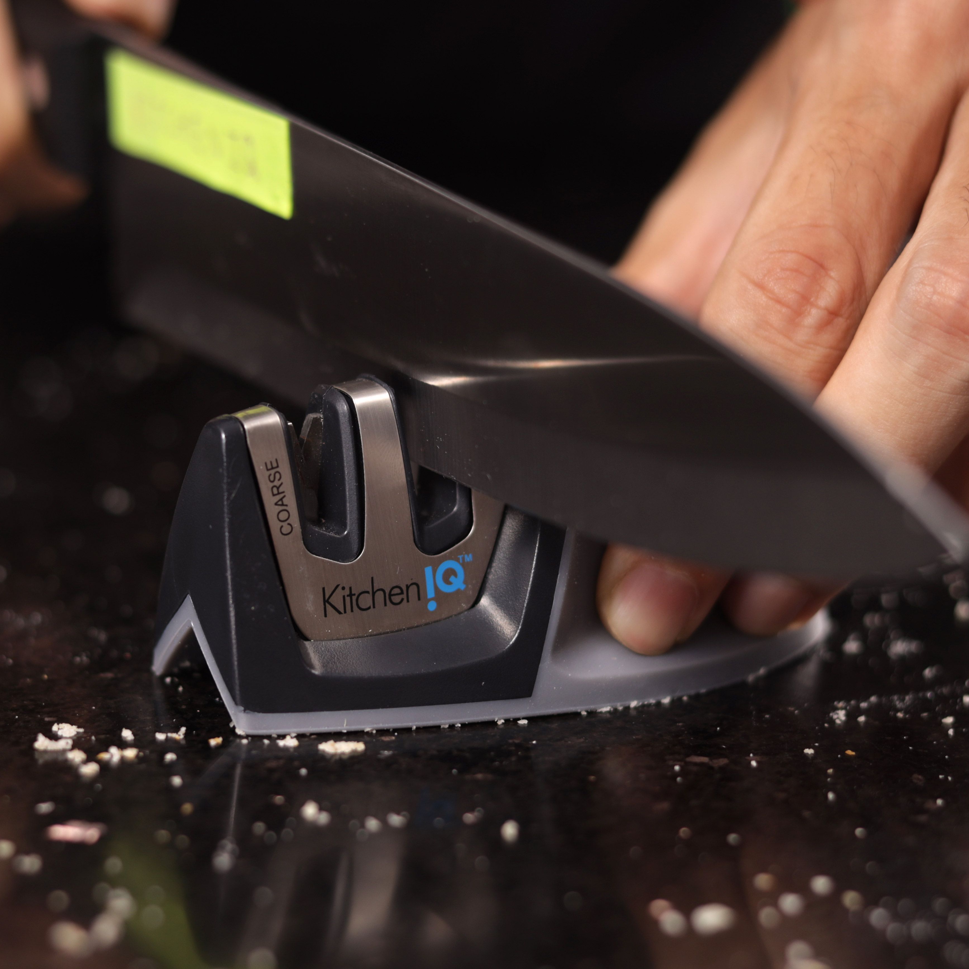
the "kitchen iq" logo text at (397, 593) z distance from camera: 0.290 metres
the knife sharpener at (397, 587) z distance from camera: 0.290 metres
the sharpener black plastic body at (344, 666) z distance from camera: 0.284 metres
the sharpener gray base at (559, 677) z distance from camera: 0.293 metres
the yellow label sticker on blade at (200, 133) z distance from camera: 0.354 metres
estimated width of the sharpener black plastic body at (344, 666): 0.048 metres
